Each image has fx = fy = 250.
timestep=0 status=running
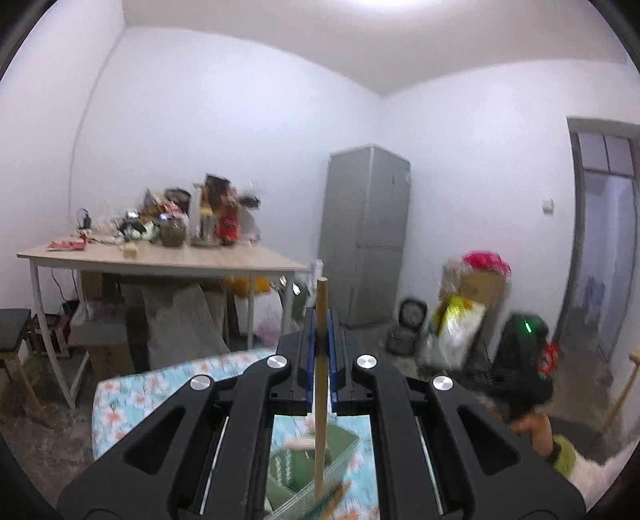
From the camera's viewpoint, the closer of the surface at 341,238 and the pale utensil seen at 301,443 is the pale utensil seen at 301,443.
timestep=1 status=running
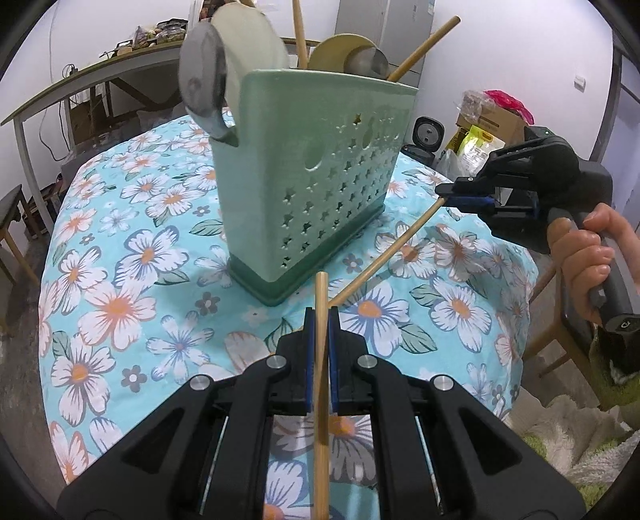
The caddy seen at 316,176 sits 0.13 m from the camera.
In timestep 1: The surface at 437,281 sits 0.20 m from the camera.
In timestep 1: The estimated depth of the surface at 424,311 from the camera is 0.17 m.
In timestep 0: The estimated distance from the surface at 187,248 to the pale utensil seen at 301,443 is 1.04 m.
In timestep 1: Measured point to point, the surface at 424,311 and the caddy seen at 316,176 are 0.13 m apart.
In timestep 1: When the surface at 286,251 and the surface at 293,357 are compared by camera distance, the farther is the surface at 286,251.
